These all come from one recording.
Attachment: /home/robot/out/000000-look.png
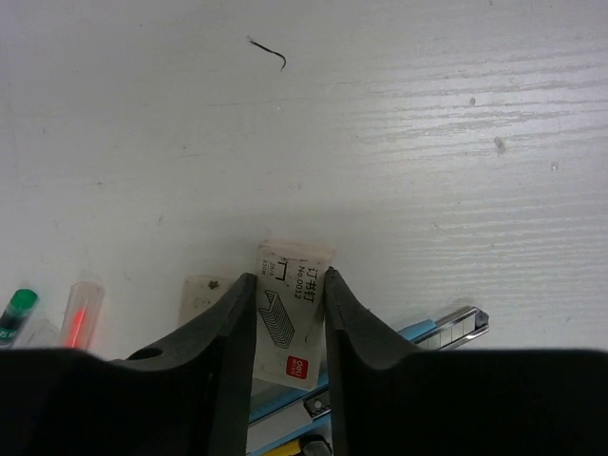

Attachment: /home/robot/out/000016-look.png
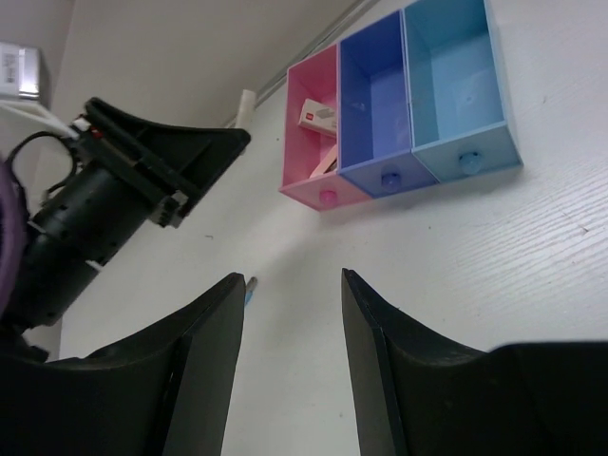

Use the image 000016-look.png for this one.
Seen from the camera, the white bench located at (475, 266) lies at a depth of 33.0 cm.
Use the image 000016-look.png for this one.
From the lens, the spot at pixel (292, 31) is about 55.9 cm away.
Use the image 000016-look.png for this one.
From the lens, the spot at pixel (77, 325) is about 78.1 cm away.
